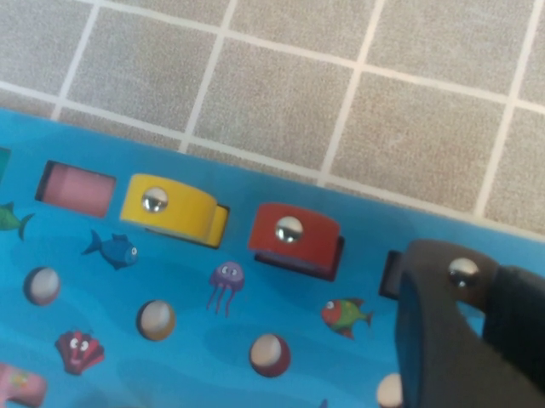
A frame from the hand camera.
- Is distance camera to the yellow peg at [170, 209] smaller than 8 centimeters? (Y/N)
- N
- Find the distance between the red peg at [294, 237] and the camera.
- 12.9 centimeters from the camera.
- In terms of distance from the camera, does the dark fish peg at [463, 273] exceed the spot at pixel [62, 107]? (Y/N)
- N
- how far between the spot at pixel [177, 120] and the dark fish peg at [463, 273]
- I get 10.3 centimeters.
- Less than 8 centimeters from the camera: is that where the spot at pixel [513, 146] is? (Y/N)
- N
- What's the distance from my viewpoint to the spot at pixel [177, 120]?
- 17.4 centimeters.
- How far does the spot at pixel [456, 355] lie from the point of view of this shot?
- That's 7.7 centimeters.
